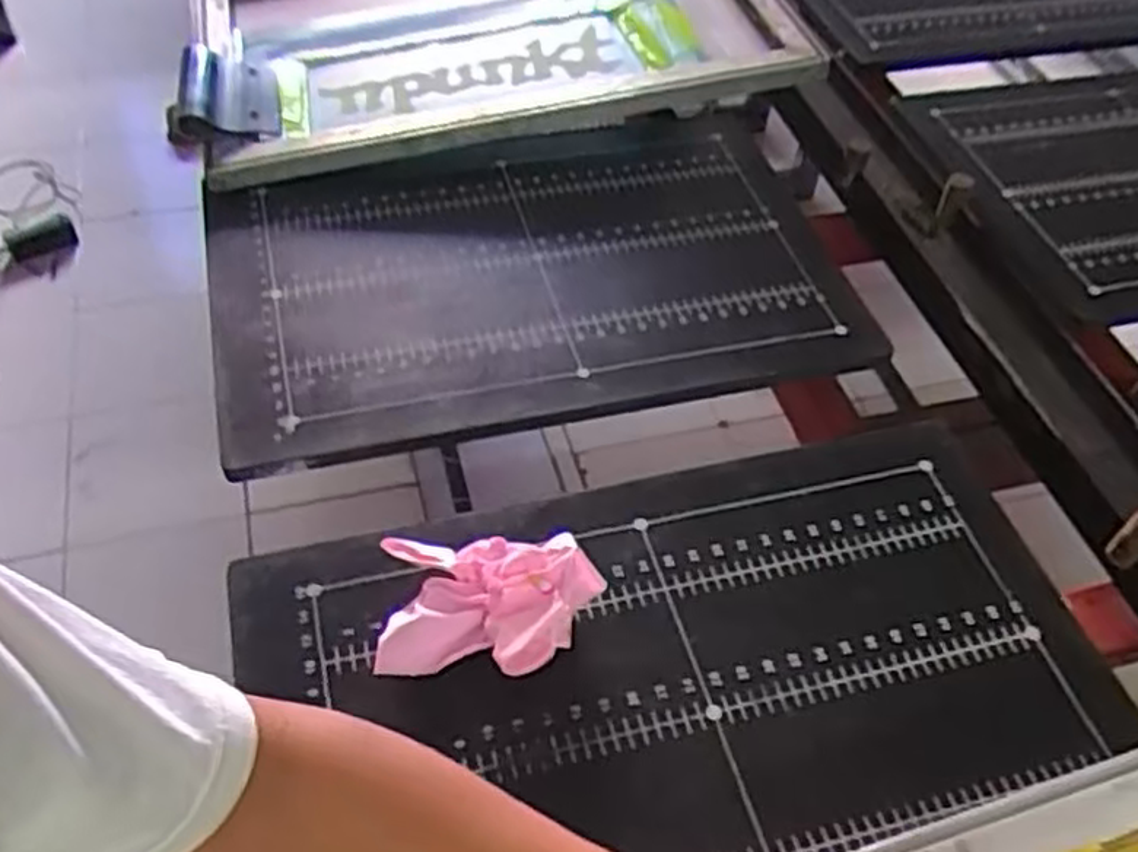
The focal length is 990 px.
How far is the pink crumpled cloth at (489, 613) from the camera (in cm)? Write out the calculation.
Opposite edges: (374, 674), (605, 581)
Physical size ≈ 17.6 cm
Size in pixels = √((605 − 374)² + (674 − 581)²) = 249 px
Depth = focal length × physical size / size in pixels = 990 × 17.6 / 249 = 70.0 cm
